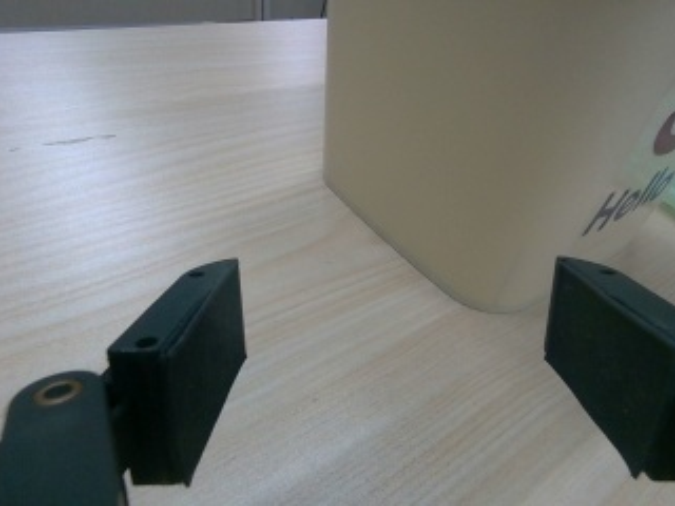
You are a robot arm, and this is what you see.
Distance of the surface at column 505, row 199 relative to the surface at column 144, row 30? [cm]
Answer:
Approximately 39.7 cm.
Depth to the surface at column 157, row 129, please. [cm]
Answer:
Approximately 28.4 cm.
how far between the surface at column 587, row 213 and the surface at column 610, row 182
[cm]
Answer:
Approximately 1.4 cm.
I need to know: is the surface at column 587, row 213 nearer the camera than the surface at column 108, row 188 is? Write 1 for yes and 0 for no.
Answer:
1
